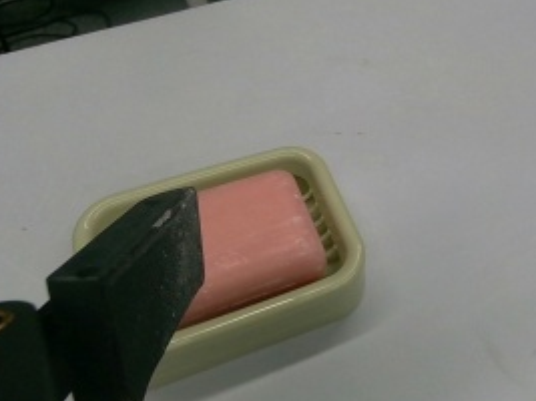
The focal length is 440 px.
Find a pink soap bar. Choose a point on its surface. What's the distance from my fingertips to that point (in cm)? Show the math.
Where the fingertips would meet: pixel (370, 215), depth ≈ 11.4 cm
Pink soap bar: pixel (263, 249), depth ≈ 18.0 cm
Forward = object depth - fingertip depth = 18.0 - 11.4 = 6.6 cm
Right of the fingertips ≈ -3.8 cm
Down from the fingertips ≈ 1.8 cm
Straight-line distance = sqrt(forward^2 + right^2 + down^2) = sqrt(6.6^2 + (-3.8)^2 + 1.8^2) = 7.8 cm
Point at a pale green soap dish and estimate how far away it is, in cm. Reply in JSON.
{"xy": [207, 343], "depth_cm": 17.7}
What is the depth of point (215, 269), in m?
0.175
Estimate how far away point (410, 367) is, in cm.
19.5
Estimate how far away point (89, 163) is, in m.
0.260
